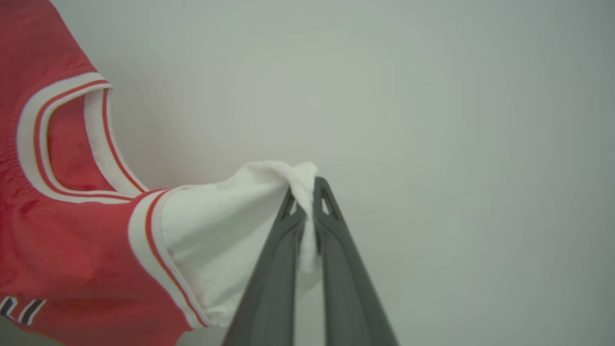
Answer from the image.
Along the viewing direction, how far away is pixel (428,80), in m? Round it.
0.24 m.

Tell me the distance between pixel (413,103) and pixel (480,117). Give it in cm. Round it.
7 cm.

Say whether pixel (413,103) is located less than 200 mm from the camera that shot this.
No.

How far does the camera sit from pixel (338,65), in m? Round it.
0.25 m.

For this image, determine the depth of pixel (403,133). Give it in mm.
257 mm.

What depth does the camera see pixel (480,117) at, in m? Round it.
0.24 m.

